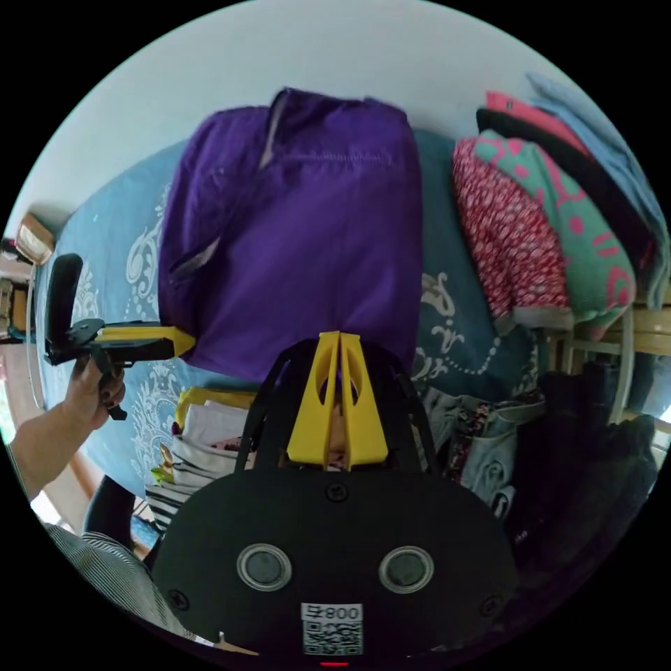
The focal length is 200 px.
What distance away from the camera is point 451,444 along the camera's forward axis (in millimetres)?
222

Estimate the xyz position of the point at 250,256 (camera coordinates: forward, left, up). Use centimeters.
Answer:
(20.4, 10.2, 9.6)

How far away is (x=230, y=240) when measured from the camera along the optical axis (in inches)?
8.01

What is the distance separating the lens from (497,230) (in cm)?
23.2

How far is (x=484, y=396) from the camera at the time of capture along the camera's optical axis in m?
0.316

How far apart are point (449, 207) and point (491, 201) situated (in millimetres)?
93

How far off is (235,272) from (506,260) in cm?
41.7

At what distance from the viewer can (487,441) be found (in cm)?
16.0

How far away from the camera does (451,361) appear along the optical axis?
306 mm

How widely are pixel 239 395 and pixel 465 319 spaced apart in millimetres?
415

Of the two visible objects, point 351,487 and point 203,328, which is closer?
point 351,487

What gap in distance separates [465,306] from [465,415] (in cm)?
18.5

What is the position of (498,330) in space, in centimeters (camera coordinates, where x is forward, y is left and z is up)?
(29.8, -30.6, 1.6)

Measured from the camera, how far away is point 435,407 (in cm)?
27.7

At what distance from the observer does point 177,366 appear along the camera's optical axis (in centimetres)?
33.7

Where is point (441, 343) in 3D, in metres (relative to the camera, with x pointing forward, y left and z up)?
(0.300, -0.172, -0.008)

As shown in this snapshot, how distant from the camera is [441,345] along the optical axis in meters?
0.300

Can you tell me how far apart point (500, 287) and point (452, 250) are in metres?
0.110

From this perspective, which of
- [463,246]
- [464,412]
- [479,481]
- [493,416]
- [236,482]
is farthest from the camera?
[463,246]

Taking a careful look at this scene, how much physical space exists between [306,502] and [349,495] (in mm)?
12

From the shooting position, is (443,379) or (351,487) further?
(443,379)

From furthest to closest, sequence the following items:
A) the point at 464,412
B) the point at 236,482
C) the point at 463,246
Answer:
the point at 463,246
the point at 464,412
the point at 236,482

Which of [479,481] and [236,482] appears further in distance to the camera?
[479,481]
